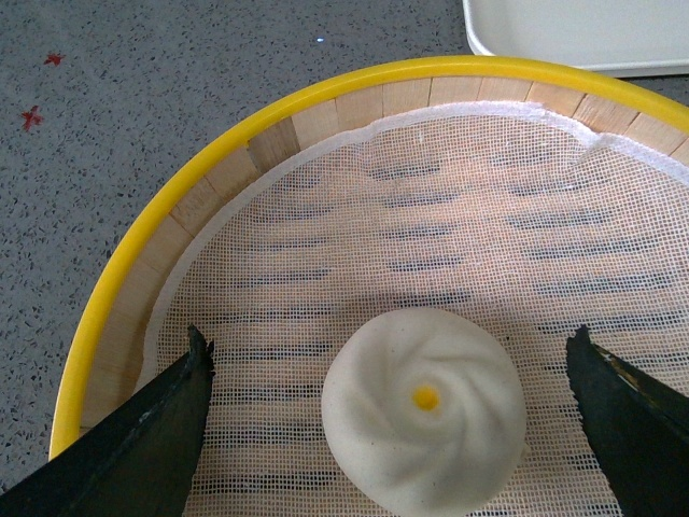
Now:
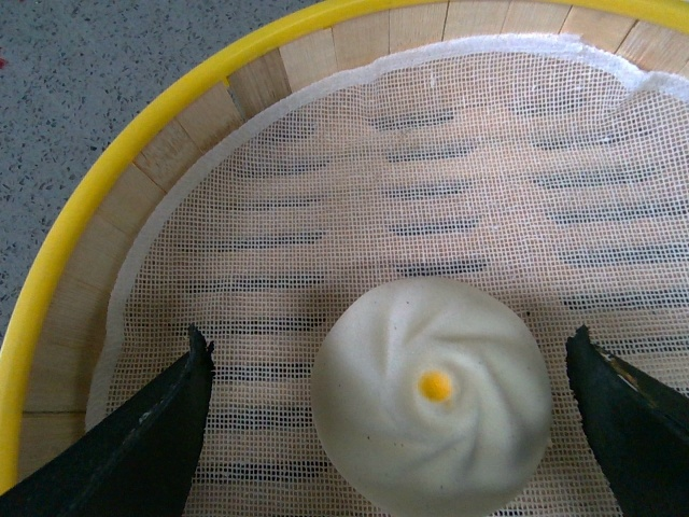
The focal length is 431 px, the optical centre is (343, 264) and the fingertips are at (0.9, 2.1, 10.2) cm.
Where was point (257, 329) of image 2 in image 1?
[273, 355]
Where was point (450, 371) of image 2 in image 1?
[439, 386]
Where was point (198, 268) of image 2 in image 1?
[220, 302]
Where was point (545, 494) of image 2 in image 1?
[526, 496]
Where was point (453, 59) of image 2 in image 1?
[438, 121]
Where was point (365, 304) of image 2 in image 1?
[367, 331]
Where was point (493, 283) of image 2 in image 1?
[477, 312]
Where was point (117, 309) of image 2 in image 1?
[152, 339]
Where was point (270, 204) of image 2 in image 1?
[282, 245]
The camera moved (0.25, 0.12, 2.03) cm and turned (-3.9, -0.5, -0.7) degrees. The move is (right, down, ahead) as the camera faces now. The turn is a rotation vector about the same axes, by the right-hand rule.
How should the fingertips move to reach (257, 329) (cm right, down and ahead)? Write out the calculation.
Same point in image 1: (273, 355)
Lens distortion: small
With the camera's turn undone = (273, 355) rotated by (3.9, 0.5, 0.7) degrees = (277, 324)
Disparity in x = 277 - 257 = 20 px
Pixels from centre = 277 - 343 = -66 px
Depth = (focal length · move right - pixels from centre · move ahead) / disparity = (431 · 0.25 - (-66) · 2.03) / 20 = (107.75 - (-133.98)) / 20 = 241.73 / 20 = 12.1 cm
Right of the camera = (x - centre x) · depth / focal length = (257 - 343) · 12.1 / 431 = -2.4 cm
Down from the camera = (y - centre y) · depth / focal length = (329 - 264) · 12.1 / 431 = 1.8 cm
From the fingertips = (right, down, depth) - fingertips = (-2.4, 1.8, 12.1) - (0.9, 2.1, 10.2) = (-3.3, -0.3, 1.9) cm
Between the fingers? no
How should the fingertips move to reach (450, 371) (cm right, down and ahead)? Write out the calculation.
Same point in image 1: (439, 386)
Lens distortion: small
With the camera's turn undone = (439, 386) rotated by (3.9, 0.5, 0.7) degrees = (440, 356)
Disparity in y = 356 - 371 = -15 px
Pixels from centre = 356 - 264 = 92 px
Depth = (focal length · move down - pixels from centre · move ahead) / disparity = (431 · 0.12 - 92 · 2.03) / (-15) = (51.72 - 186.76) / (-15) = -135.04 / (-15) = 9.0 cm
Right of the camera = (x - centre x) · depth / focal length = (450 - 343) · 9.0 / 431 = 2.2 cm
Down from the camera = (y - centre y) · depth / focal length = (371 - 264) · 9.0 / 431 = 2.2 cm
From the fingertips = (right, down, depth) - fingertips = (2.2, 2.2, 9.0) - (0.9, 2.1, 10.2) = (1.3, 0.1, -1.2) cm
Between the fingers? yes
